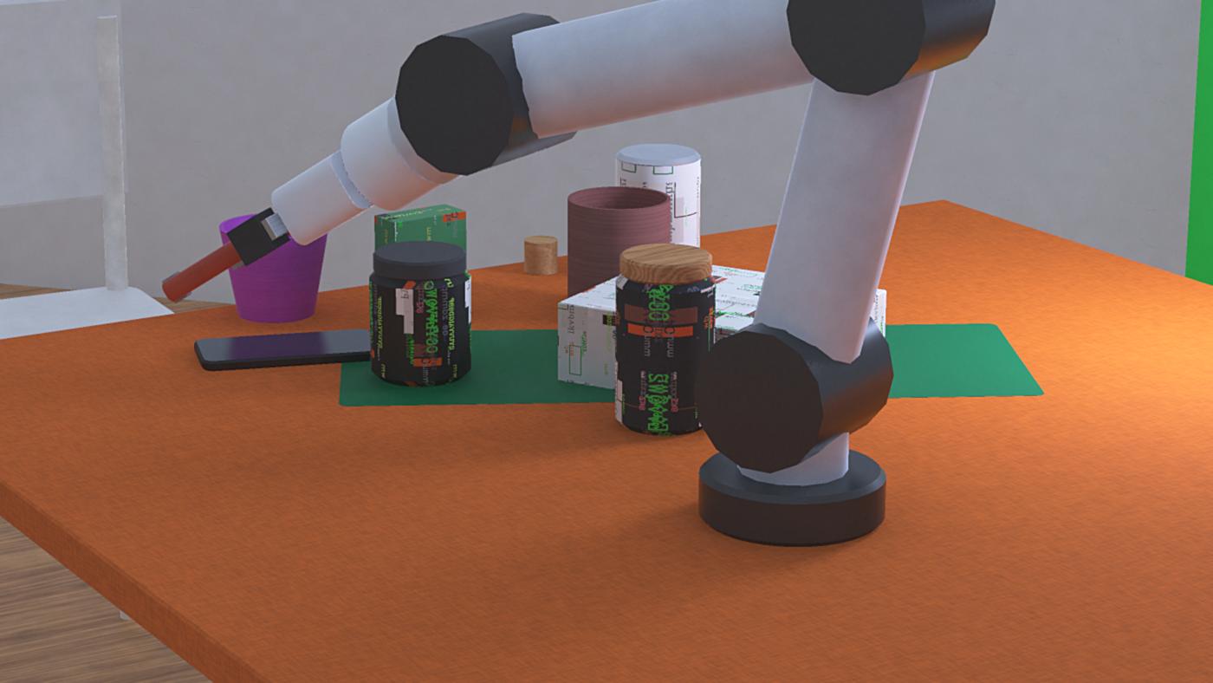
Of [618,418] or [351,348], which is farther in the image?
[351,348]

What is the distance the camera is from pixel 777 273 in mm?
1972

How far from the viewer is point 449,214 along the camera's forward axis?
2.488 m

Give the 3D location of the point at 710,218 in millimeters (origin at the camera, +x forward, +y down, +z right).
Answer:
(5329, -216, 182)

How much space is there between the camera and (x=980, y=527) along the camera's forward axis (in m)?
2.030

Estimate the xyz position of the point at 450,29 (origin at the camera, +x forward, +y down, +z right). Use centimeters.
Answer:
(537.8, -55.4, -27.8)

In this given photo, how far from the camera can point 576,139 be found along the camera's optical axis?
5364 mm

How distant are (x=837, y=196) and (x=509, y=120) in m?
0.236

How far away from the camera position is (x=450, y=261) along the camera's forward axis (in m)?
2.316

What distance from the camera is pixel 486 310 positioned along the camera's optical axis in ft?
8.365

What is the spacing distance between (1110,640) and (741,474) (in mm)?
302

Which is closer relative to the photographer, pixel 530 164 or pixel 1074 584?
pixel 1074 584

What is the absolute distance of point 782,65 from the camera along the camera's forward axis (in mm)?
1934

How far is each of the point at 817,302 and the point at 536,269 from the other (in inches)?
28.66

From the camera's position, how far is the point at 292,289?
250.0 centimetres

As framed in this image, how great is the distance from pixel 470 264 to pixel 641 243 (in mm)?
3011

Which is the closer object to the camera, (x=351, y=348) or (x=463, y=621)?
(x=463, y=621)
